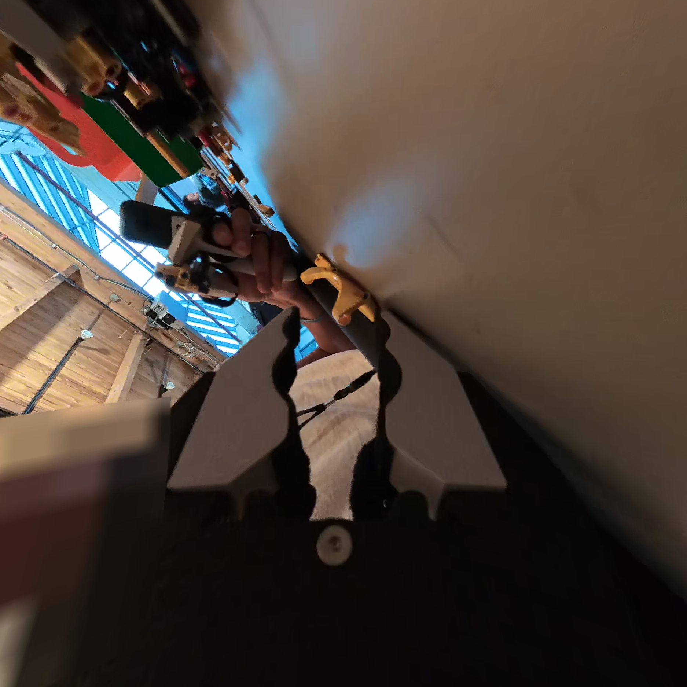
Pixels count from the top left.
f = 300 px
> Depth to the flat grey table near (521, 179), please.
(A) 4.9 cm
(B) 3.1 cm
(B) 3.1 cm
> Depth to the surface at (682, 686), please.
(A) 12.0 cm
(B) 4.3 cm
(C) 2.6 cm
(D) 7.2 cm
(D) 7.2 cm
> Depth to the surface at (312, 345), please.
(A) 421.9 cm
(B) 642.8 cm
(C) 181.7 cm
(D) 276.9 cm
(A) 421.9 cm
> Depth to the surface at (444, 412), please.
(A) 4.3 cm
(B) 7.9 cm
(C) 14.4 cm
(B) 7.9 cm
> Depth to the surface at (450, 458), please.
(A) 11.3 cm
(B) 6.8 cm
(B) 6.8 cm
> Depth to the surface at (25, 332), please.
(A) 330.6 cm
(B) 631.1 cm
(A) 330.6 cm
